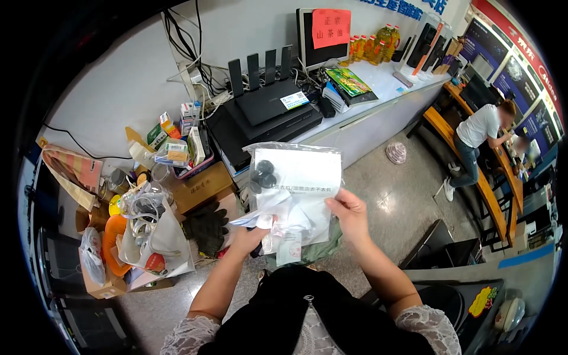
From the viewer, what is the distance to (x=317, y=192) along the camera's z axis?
0.322 m

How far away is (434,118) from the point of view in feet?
4.380

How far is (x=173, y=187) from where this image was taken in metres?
0.617

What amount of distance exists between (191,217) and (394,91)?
1561 mm

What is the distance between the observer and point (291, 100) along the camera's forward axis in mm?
578

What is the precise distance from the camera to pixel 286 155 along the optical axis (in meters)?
0.298

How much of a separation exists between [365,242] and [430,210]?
1.666m

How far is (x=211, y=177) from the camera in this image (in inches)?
24.29

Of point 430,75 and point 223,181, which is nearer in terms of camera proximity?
point 223,181

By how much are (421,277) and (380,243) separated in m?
0.516

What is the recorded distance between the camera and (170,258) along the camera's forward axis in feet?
1.431

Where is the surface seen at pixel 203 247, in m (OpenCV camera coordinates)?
(-0.324, 0.233, 0.569)

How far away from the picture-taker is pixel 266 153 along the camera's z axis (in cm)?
29.6

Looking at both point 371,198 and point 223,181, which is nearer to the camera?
point 223,181

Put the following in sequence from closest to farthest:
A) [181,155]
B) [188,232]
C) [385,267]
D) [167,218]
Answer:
[385,267] < [167,218] < [181,155] < [188,232]

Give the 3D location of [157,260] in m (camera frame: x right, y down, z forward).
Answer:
(-0.399, 0.229, 0.387)

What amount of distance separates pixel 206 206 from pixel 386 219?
1.415m

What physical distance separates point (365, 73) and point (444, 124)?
1.021 m

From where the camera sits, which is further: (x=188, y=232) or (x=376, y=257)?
(x=188, y=232)

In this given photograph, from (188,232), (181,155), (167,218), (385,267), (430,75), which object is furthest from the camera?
(430,75)

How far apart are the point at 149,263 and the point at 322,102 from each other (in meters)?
0.863

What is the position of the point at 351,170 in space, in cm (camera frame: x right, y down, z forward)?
(52.8, -11.4, 159.7)

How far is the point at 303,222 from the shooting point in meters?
0.360
